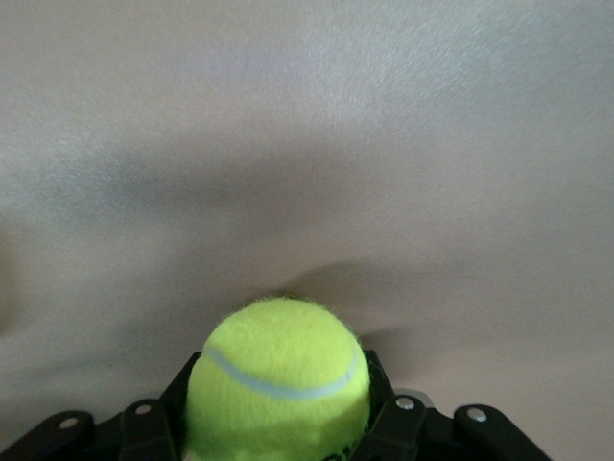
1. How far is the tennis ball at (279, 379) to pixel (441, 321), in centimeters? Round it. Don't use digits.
Nine centimetres.
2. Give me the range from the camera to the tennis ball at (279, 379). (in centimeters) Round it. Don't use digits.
Eleven centimetres.
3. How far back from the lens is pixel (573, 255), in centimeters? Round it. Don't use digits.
Sixteen centimetres.
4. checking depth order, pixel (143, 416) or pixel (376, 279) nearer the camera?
Pixel (143, 416).
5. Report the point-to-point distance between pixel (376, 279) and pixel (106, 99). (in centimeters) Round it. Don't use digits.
Thirteen centimetres.
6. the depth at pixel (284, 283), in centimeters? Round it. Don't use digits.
Sixteen centimetres.
